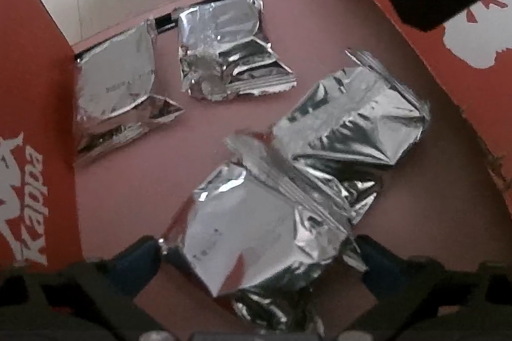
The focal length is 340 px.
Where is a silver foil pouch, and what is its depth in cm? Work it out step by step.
Position in the image: (228, 58)
Opposite edges: (180, 68), (267, 39)
Apparent size = √((267 − 180)² + (68 − 39)²) = 92 px
Actual size ≈ 5.3 cm
Depth = focal length × actual size / apparent size = 340 × 5.3 / 92 = 19.6 cm
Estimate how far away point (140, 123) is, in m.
0.186
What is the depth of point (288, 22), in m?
0.228
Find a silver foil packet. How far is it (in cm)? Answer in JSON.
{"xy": [358, 121], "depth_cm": 15.2}
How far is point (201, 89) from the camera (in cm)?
19.2
